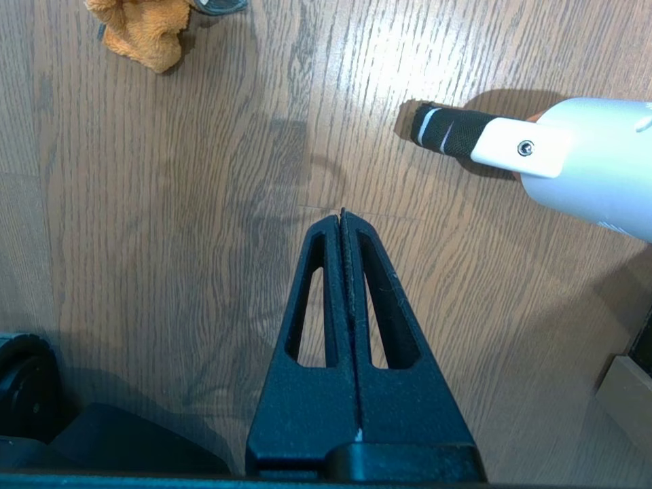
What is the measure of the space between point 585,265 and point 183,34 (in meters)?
0.42

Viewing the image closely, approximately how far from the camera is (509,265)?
1.405ft

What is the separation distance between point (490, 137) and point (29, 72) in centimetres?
38.0

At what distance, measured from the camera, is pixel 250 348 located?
0.47 m

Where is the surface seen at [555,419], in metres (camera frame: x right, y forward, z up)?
(0.254, 0.497, -0.194)

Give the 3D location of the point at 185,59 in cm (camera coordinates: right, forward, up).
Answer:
(-11.9, 36.6, 15.6)

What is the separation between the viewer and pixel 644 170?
0.762 ft

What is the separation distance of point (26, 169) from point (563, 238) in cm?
50.7

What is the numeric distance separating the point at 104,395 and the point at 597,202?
51.2 centimetres

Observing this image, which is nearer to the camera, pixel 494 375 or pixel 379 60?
pixel 379 60

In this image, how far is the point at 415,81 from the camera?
1.216ft

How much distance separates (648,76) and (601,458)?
1.368 ft

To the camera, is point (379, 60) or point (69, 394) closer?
point (379, 60)

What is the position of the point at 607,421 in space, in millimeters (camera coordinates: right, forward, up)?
(312, 500, -197)

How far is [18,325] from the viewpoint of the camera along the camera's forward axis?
1.515 feet

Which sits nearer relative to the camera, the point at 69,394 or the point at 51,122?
the point at 51,122

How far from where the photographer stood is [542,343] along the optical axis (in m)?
0.46

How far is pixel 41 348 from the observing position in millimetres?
450

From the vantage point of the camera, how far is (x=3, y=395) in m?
0.39

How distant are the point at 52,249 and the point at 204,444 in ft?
0.92

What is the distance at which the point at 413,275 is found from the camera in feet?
1.42
